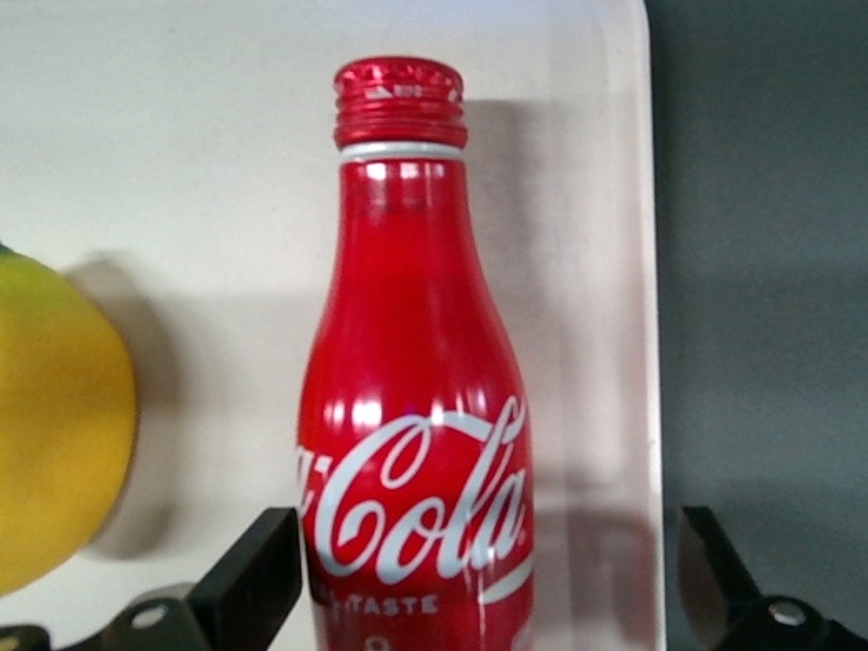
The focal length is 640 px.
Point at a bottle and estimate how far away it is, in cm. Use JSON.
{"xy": [419, 448], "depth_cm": 12.0}
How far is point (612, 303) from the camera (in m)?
0.173
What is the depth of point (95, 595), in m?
0.193
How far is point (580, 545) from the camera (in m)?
0.179
